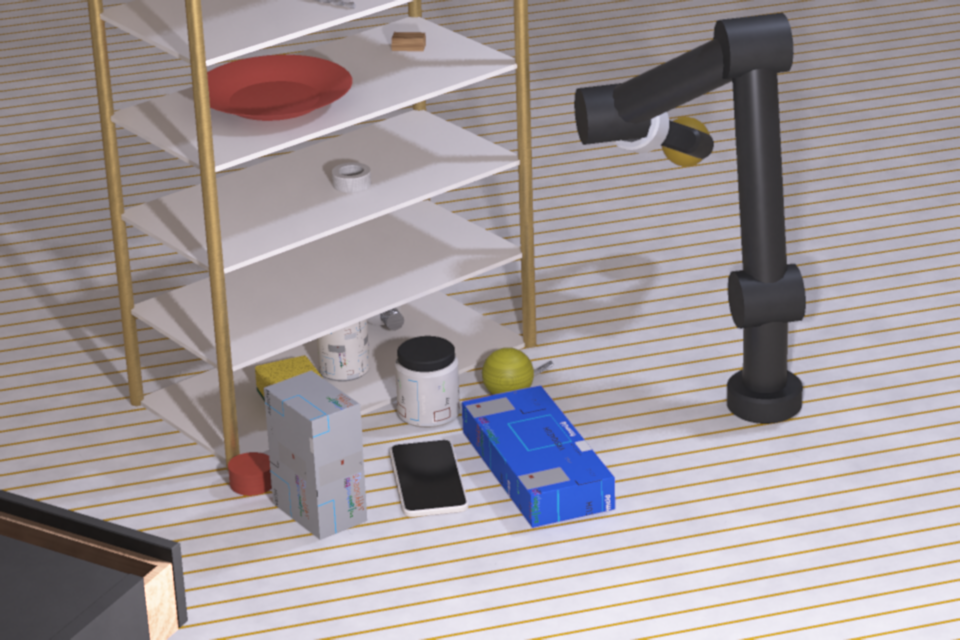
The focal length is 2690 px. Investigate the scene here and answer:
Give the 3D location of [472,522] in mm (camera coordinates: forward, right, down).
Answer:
(3163, -9, 238)

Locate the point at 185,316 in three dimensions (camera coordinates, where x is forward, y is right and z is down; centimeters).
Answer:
(335.2, -36.7, -0.4)

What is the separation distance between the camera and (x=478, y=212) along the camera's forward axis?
3909 mm

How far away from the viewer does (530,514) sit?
10.310 ft

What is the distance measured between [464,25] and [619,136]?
4.191 feet

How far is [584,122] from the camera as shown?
3323 mm

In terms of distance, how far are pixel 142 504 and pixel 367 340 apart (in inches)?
15.85

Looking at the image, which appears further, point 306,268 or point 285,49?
point 285,49

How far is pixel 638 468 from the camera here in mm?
3260

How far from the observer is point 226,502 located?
3221 millimetres

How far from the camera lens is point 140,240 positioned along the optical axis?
386.4cm

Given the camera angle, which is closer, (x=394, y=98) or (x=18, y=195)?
(x=394, y=98)

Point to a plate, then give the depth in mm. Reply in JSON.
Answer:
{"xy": [276, 86], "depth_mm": 3304}

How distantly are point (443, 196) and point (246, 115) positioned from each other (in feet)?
2.669

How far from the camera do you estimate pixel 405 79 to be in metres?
3.321

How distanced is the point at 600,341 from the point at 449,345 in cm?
27.8

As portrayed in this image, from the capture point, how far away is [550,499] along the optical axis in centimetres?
313.8

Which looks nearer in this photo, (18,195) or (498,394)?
(498,394)

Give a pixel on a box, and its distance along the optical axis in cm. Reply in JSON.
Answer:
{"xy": [316, 454], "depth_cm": 308.7}
